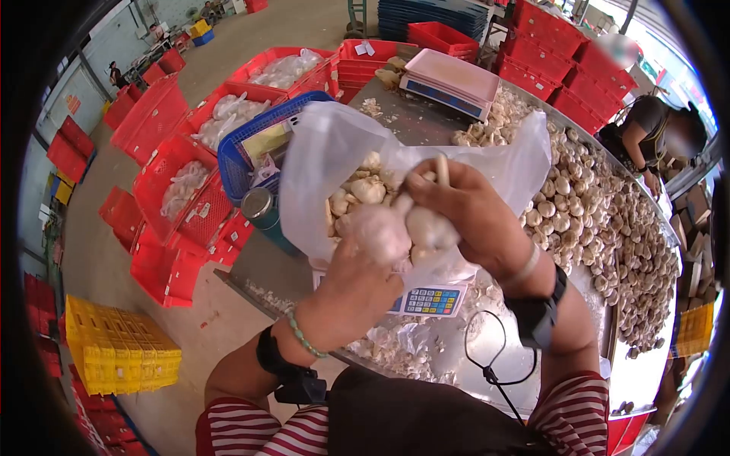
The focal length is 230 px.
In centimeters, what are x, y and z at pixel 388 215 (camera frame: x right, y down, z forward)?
(1.2, -1.2, 19.0)

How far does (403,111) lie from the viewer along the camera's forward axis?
0.76 metres

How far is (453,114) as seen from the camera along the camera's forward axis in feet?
2.46

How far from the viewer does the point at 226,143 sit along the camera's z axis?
490mm

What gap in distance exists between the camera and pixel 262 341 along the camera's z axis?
216mm

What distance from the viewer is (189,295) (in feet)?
4.12

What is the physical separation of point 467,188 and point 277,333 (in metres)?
0.23

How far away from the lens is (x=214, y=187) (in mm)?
825

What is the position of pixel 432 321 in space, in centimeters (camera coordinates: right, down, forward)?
(14.4, 22.2, 52.5)

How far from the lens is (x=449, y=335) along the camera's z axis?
50.6cm

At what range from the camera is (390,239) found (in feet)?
0.61

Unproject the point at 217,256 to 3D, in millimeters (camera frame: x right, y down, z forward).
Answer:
(-789, 132, 979)

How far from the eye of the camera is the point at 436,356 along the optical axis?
0.49 metres
